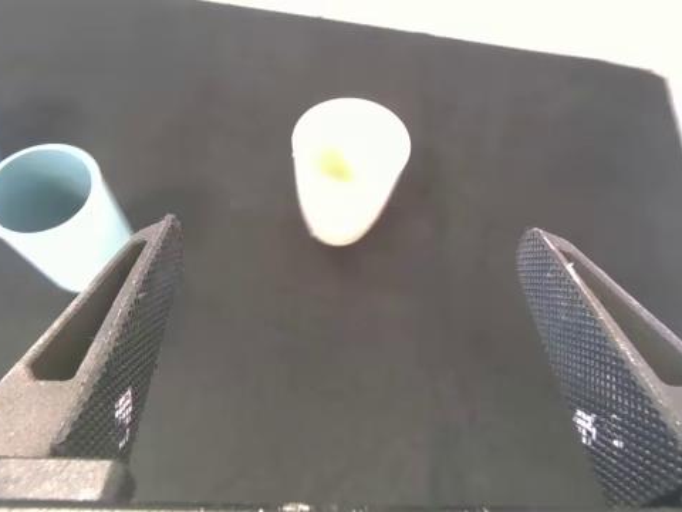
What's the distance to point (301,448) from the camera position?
Roughly 0.318 m.
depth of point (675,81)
0.540 m.
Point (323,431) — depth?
Its depth is about 0.325 m.
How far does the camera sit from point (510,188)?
It's about 0.443 m away.
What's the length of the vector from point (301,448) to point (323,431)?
Roughly 0.019 m in a straight line.
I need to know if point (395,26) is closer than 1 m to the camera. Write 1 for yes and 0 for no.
1
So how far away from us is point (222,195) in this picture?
Maybe 0.408 m.
